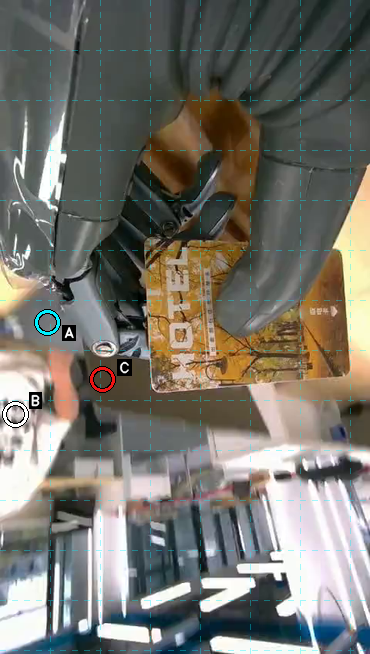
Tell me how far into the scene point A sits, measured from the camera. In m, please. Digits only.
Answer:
0.605
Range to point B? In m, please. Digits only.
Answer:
0.963
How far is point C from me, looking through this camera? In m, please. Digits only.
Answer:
0.372
